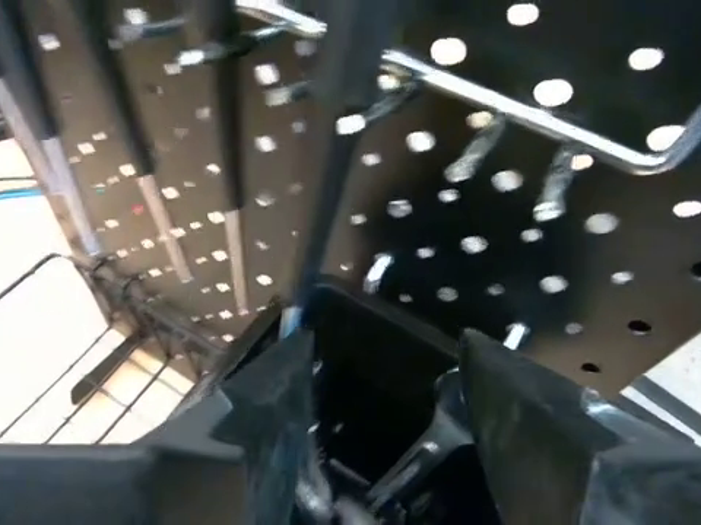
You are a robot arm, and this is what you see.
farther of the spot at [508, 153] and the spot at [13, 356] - the spot at [13, 356]
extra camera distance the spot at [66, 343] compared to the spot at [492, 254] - 11 inches
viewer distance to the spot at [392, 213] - 5 inches
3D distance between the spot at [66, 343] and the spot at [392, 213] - 15 inches
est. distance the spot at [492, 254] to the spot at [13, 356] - 16 inches
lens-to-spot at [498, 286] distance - 5 inches
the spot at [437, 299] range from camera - 6 inches
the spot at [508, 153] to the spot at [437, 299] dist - 2 inches
